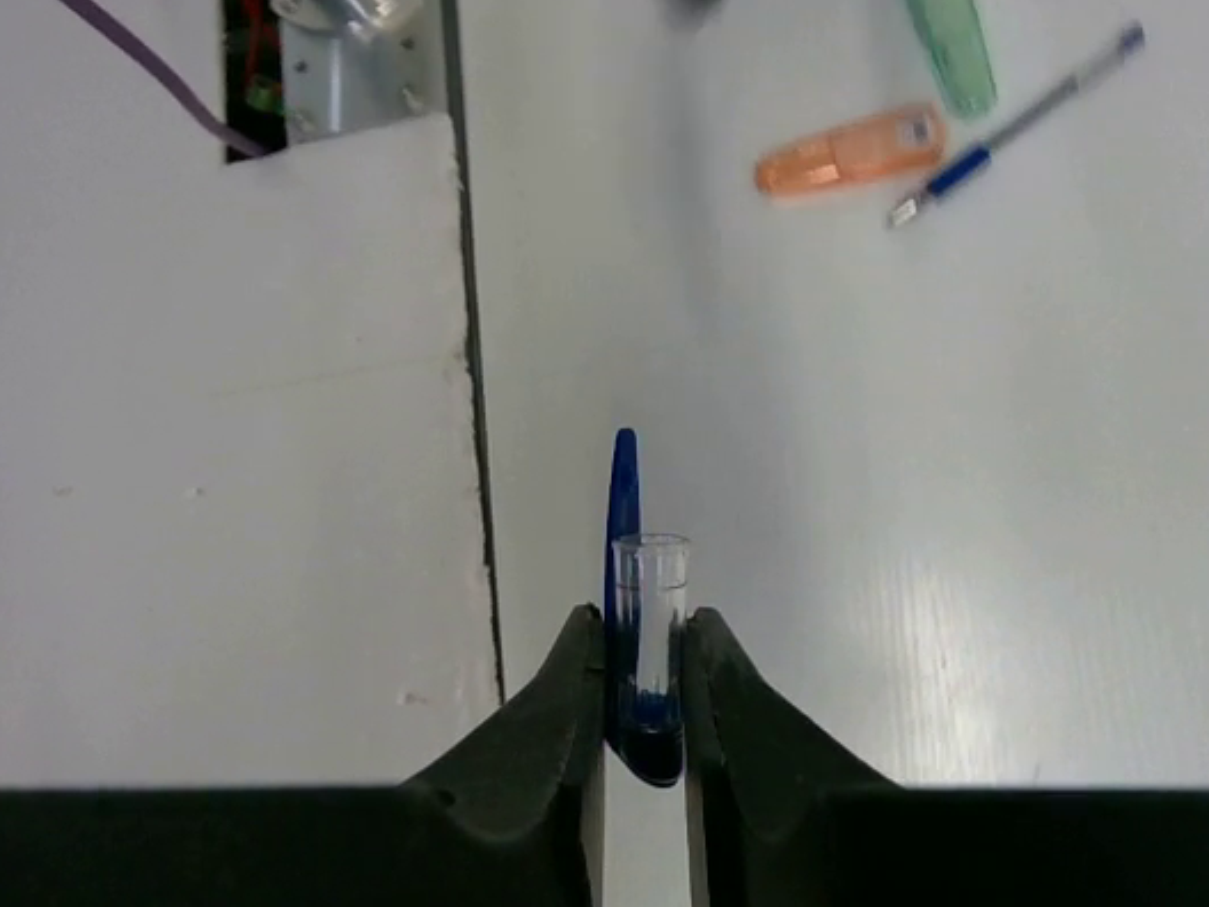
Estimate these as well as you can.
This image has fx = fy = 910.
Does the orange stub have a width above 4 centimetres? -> No.
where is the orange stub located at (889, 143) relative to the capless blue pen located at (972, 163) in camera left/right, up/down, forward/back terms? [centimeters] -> Left 3.7 centimetres, up 0.9 centimetres, back 0.0 centimetres.
